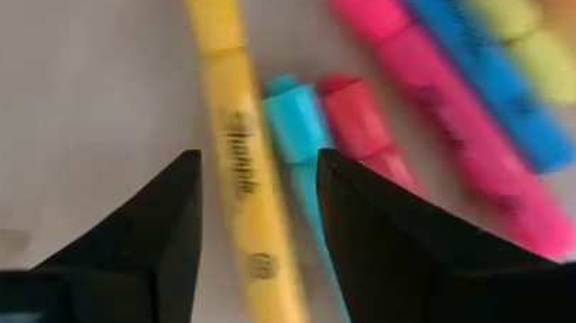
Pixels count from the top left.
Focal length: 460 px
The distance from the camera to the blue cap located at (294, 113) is 150 millimetres.
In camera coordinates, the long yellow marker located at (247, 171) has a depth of 147 millimetres.
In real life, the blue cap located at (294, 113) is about 30 millimetres long.
